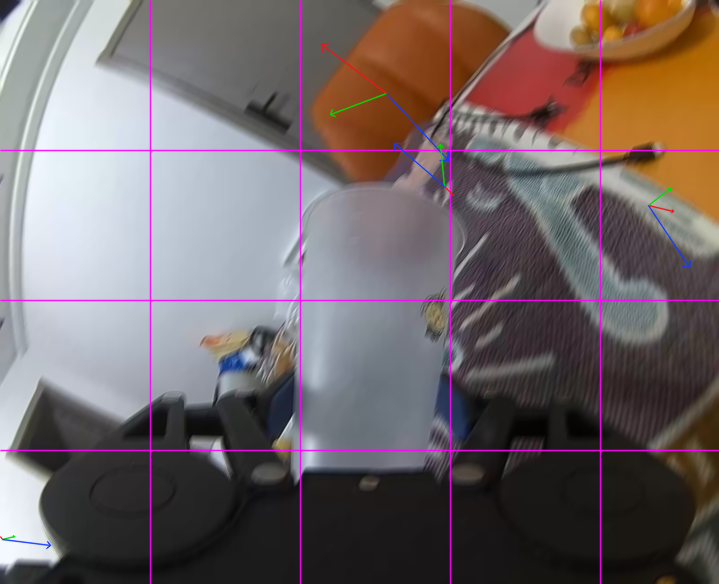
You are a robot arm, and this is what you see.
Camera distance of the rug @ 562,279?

Approximately 16.8 centimeters.

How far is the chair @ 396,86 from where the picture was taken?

It's 60.2 centimeters away.

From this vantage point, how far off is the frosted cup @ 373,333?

10.9 centimeters, roughly.

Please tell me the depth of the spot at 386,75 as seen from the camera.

It's about 59.5 centimeters away.

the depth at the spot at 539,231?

Depth: 19.2 centimeters.

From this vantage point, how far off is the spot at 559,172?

18.2 centimeters, roughly.

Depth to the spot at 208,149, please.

It's roughly 137.8 centimeters from the lens.

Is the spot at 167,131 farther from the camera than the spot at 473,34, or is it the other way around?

The spot at 167,131, by depth.

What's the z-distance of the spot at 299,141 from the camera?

Its depth is about 143.3 centimeters.

